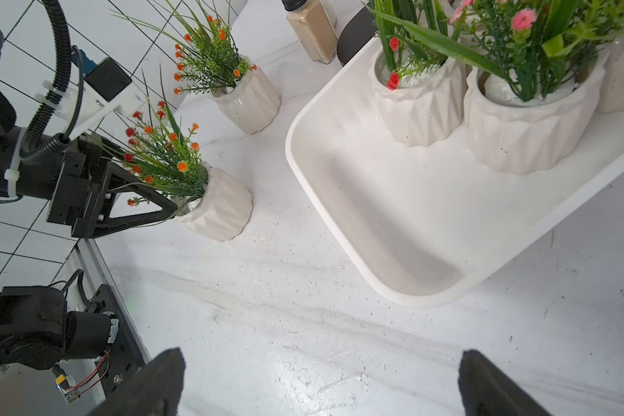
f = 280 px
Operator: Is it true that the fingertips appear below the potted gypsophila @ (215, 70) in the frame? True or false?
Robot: True.
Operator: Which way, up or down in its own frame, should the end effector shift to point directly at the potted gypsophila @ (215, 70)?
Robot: Up.
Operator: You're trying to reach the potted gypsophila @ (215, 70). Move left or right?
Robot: Left.
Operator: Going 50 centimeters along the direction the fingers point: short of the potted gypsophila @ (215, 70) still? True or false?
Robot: False.
